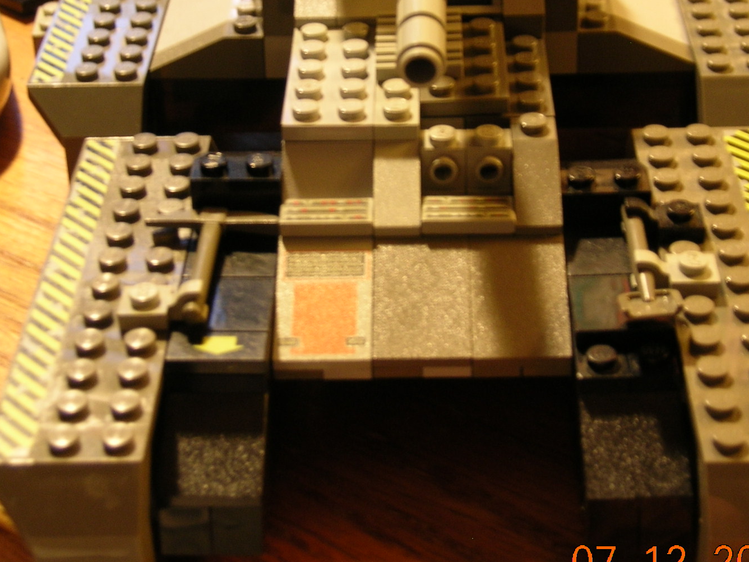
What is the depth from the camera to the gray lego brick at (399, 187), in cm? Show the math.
Edges: (397, 141), (396, 236)
Actual size across the view ≈ 1.7 cm
Apparent size = √((397 - 396)² + (236 - 141)²) = 95 px
Focal length ≈ 1920 px
Distance = focal length · actual size / apparent size = 1920 · 1.7 / 95 = 34.4 cm
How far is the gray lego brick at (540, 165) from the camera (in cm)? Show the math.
Edges: (531, 111), (539, 233)
Actual size across the view ≈ 2.1 cm
Apparent size = √((539 - 531)² + (233 - 111)²) = 122 px
Distance = focal length · actual size / apparent size = 1920 · 2.1 / 122 = 33.0 cm
